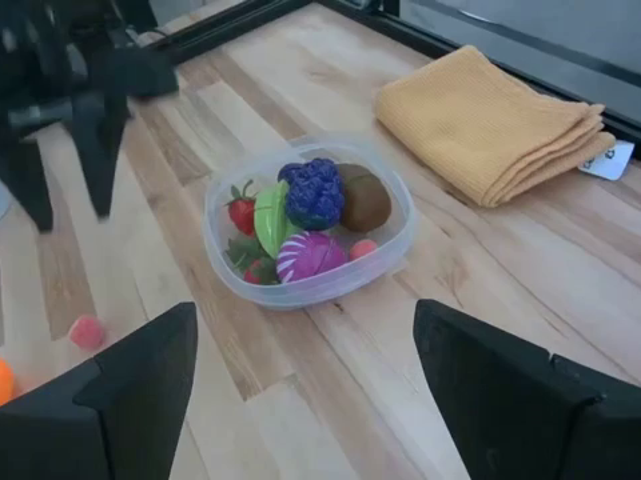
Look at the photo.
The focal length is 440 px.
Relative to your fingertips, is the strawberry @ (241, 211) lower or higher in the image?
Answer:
Higher
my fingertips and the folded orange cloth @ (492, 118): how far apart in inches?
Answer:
About 15.8 in
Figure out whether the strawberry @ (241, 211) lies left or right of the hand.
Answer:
Left
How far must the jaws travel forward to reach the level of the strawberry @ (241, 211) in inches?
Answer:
About 11.4 in
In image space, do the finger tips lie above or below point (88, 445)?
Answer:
Above
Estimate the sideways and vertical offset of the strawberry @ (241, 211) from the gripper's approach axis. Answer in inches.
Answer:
1.4 in left and 2.2 in down
